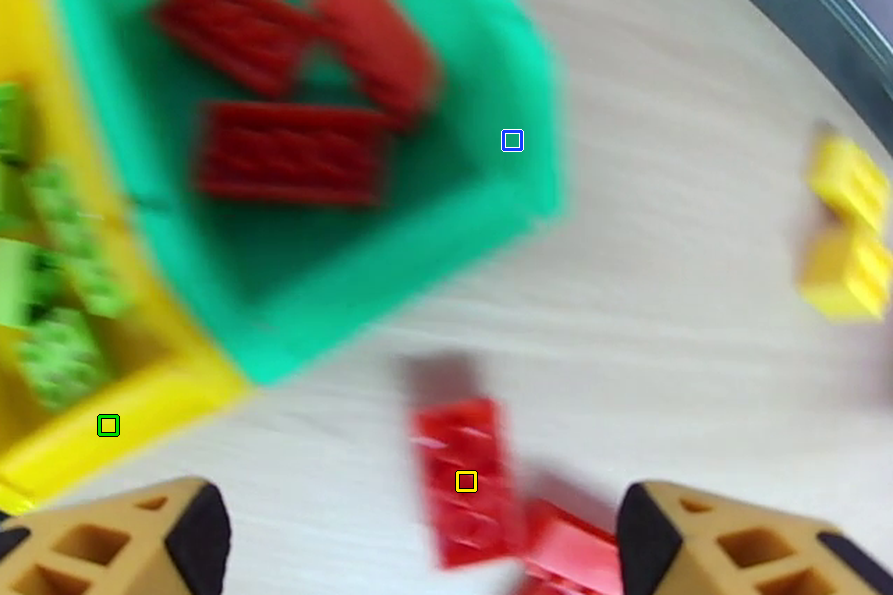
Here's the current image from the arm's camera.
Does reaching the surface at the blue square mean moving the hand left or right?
Right
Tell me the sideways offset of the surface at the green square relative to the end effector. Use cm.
10.3 centimetres to the left
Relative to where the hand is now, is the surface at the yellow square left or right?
Right
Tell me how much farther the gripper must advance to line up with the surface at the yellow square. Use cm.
7.2 centimetres
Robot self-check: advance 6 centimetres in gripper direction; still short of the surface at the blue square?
Yes
